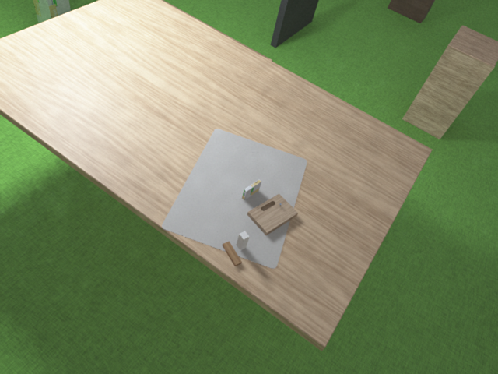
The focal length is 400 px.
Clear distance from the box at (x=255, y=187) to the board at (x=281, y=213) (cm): 4
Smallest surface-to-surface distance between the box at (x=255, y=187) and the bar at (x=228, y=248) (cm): 15
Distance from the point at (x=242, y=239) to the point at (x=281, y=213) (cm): 17
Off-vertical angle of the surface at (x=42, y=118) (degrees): 90
